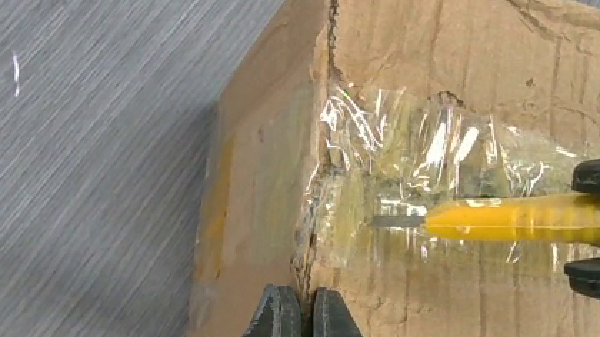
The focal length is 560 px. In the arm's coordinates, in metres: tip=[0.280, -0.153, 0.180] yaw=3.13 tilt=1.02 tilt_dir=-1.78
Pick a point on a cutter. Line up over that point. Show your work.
Cutter: at (573, 222)
Spot straight below the gripper: (211, 296)
Error right in the image ≈ 0.038 m
Error up in the image ≈ 0.015 m
Image right, in the arm's axes = (cos(yaw), sin(yaw)) = (cos(3.13), sin(3.13)) = (-1.000, 0.012)
Image up, in the arm's axes = (-sin(yaw), cos(yaw)) = (-0.012, -1.000)
Move = error right * image right + error up * image up = 0.038 * (-1.000, 0.012) + 0.015 * (-0.012, -1.000) = (-0.038, -0.015) m
Goal = tip + move = (0.280, -0.153) + (-0.038, -0.015) = (0.242, -0.168) m
Distance to move = sqrt((-0.038)^2 + (-0.015)^2) = 0.041 m
Lined up already (within 0.02 m)? 0.041 >= 0.02, so no
